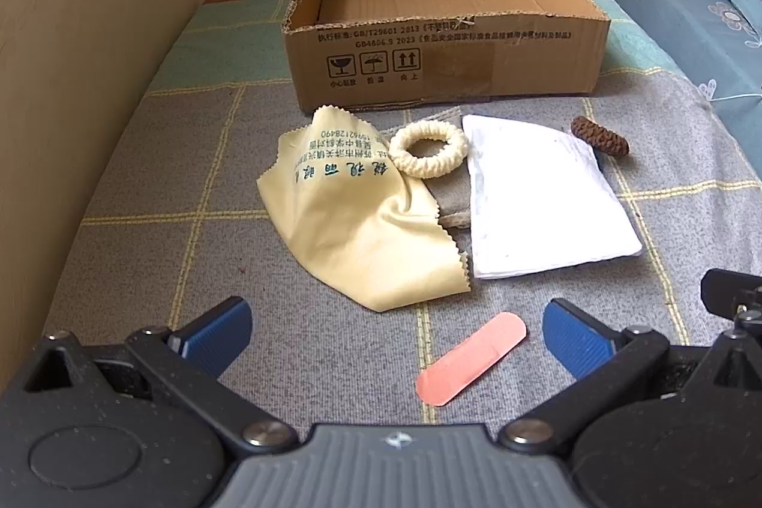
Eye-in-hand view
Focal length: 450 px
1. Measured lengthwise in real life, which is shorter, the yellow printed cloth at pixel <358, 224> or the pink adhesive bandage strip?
pink adhesive bandage strip
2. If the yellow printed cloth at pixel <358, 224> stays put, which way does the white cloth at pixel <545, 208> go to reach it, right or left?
left
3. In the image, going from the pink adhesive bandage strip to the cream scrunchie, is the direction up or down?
up
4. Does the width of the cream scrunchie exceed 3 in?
Nope.
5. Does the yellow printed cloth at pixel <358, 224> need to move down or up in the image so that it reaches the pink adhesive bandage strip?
down
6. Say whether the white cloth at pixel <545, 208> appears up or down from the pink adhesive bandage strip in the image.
up
